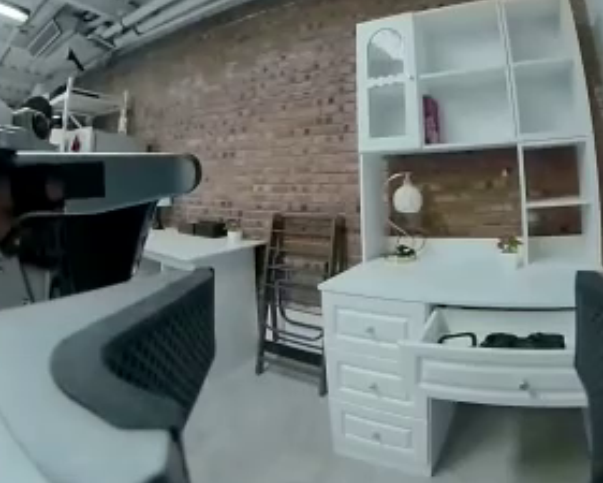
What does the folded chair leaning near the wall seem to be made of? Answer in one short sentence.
It seems to be made of dark wood.
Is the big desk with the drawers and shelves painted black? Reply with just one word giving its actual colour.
White
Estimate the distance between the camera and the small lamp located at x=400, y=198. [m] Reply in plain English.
The depth is 1.49 meters.
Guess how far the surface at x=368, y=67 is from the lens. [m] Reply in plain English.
About 1.36 meters.
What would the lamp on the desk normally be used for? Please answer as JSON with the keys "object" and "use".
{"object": "lamp", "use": "lighting up the desk"}
